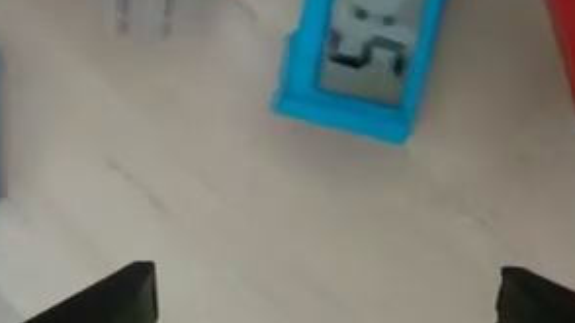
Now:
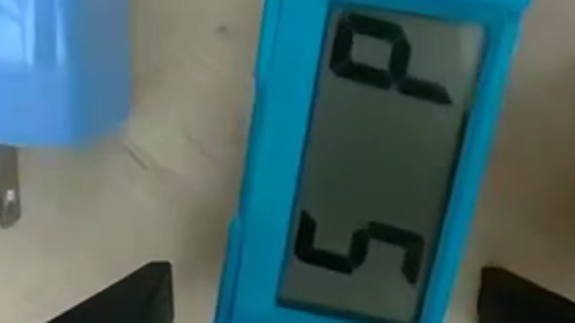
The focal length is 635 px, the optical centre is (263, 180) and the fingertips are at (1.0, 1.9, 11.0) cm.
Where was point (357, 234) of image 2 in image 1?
[365, 44]
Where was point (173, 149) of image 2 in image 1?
[270, 3]
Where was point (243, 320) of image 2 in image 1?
[294, 97]
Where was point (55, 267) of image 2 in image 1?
[189, 74]
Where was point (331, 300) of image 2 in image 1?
[350, 89]
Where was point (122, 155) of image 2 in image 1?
[236, 7]
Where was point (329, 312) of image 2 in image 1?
[349, 96]
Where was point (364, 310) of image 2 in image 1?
[370, 96]
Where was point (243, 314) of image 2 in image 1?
[294, 93]
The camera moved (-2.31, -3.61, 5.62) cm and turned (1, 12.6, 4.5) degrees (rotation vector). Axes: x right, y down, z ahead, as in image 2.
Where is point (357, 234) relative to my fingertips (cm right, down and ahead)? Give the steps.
Match in image 1: (365, 44)
Lens distortion: small
With the camera's turn undone = (365, 44) rotated by (-1, -12.6, -4.5) degrees = (214, 55)
Parallax in y = 55 - 234 = -179 px
Pixels from centre = 55 - 180 = -125 px
Depth = (focal length * move down - pixels from centre * move ahead) / parallax = (635 * (-3.61) - (-125) * 5.62) / (-179) = (-2292.35 - (-702.5)) / (-179) = -1589.85 / (-179) = 8.9 cm
Right of the camera = (x - centre x) * depth / focal length = (357 - 263) * 8.9 / 635 = 1.3 cm
Down from the camera = (y - centre y) * depth / focal length = (234 - 180) * 8.9 / 635 = 0.8 cm
Offset = (right, down, depth) - fingertips = (1.3, 0.8, 8.9) - (1.0, 1.9, 11.0) = (0.3, -1.1, -2.1) cm
Would the fingertips close on that exact spot? maybe
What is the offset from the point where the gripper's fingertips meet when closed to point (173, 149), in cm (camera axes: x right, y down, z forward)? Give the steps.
Match in image 1: (270, 3)
Lens distortion: small
With the camera's turn undone = (270, 3) rotated by (-1, -12.6, -4.5) degrees = (115, 16)
Parallax in y = 16 - 149 = -133 px
Pixels from centre = 16 - 180 = -164 px
Depth = (focal length * move down - pixels from centre * move ahead) / parallax = (635 * (-3.61) - (-164) * 5.62) / (-133) = (-2292.35 - (-921.68)) / (-133) = -1370.67 / (-133) = 10.3 cm
Right of the camera = (x - centre x) * depth / focal length = (173 - 263) * 10.3 / 635 = -1.5 cm
Down from the camera = (y - centre y) * depth / focal length = (149 - 180) * 10.3 / 635 = -0.5 cm
Offset = (right, down, depth) - fingertips = (-1.5, -0.5, 10.3) - (1.0, 1.9, 11.0) = (-2.5, -2.4, -0.7) cm
Would the fingertips close on that exact spot? no
